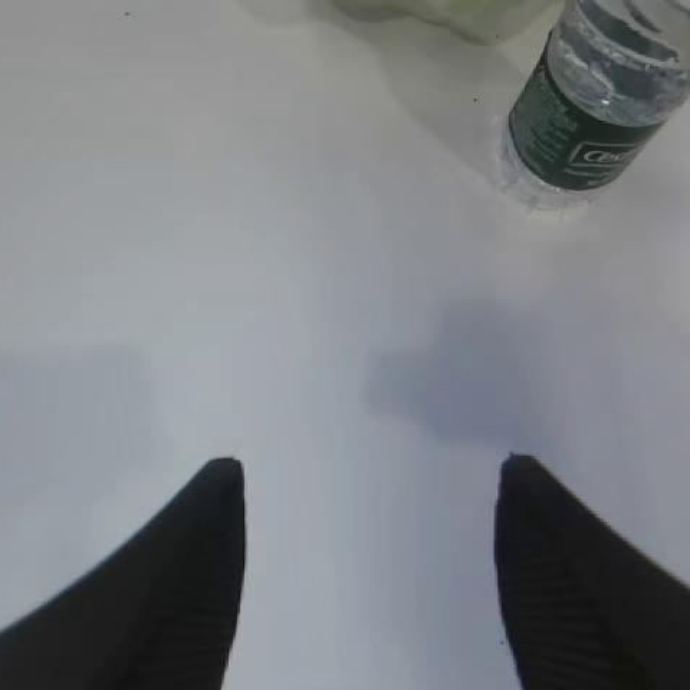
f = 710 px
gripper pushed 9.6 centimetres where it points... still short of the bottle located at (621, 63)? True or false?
True

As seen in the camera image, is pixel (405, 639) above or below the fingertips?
Below

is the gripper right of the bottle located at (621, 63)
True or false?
False

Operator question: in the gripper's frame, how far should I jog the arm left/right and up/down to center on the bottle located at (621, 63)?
Right: 9.1 centimetres, then up: 6.8 centimetres

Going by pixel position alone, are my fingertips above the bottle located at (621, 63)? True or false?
False

